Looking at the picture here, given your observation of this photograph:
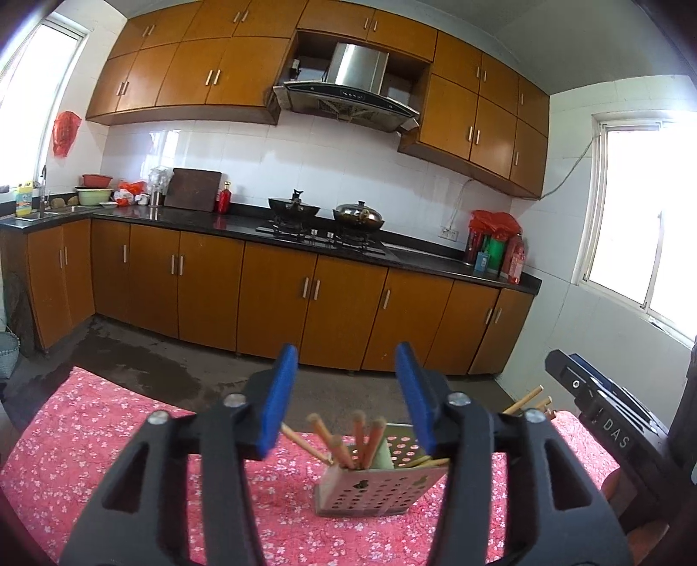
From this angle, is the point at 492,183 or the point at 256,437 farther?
the point at 492,183

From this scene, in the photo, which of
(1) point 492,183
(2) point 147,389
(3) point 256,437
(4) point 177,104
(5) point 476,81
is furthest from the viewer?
(1) point 492,183

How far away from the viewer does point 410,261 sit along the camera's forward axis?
150.3 cm

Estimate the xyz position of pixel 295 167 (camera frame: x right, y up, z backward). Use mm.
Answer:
(-358, 820, -1727)

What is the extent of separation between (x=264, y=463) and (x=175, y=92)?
6.397ft

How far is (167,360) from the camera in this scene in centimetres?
126.8

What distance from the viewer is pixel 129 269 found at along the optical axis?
4.018 ft

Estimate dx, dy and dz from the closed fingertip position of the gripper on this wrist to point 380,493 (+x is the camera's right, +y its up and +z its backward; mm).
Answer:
(39, -202, -104)

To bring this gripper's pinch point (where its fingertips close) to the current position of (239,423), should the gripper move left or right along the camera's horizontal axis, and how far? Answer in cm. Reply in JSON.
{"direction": "left", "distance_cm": 3.3}

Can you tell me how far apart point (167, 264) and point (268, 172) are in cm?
93.5

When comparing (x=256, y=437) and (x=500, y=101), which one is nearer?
(x=256, y=437)

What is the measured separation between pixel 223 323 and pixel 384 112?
5.073ft

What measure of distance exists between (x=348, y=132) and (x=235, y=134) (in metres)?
0.820

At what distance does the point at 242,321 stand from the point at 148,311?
64.7cm

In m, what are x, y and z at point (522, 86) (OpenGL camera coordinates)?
(1.374, 1.552, -1.316)

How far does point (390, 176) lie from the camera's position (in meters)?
1.823

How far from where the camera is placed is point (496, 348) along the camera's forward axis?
1704 mm

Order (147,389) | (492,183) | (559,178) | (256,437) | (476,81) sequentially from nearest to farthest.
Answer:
(256,437) → (147,389) → (476,81) → (559,178) → (492,183)

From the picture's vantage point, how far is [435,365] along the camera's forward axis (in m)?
1.678

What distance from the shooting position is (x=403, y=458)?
0.281 m

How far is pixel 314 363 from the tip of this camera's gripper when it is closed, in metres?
1.503

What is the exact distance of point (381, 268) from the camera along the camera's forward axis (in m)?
1.419

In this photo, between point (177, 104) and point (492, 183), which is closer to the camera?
point (177, 104)

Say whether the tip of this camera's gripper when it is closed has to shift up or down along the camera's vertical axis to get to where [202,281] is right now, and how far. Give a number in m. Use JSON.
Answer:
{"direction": "up", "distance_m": 0.050}

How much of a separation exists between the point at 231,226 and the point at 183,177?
742mm

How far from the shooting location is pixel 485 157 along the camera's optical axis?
1.486 metres

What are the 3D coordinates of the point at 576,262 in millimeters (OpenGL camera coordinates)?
(1505, 147, -1275)
